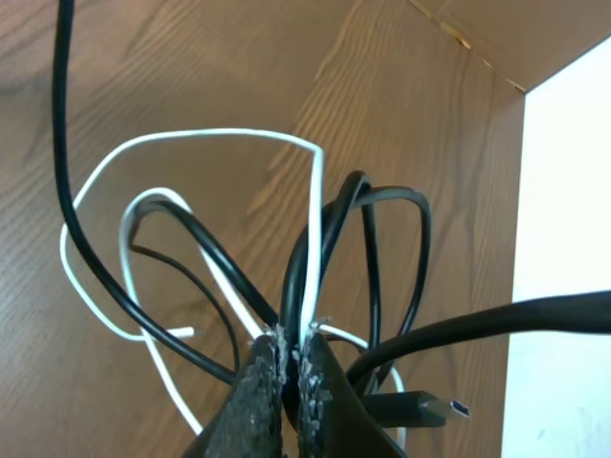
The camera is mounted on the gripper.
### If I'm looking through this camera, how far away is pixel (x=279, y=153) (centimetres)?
Approximately 45.4 cm.

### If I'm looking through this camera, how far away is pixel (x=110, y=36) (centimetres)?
Approximately 40.9 cm.

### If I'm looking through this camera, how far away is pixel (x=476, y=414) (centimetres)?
Approximately 44.7 cm.

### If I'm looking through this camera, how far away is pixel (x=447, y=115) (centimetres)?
Approximately 62.8 cm.

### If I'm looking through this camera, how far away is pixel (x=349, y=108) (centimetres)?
Approximately 53.3 cm.

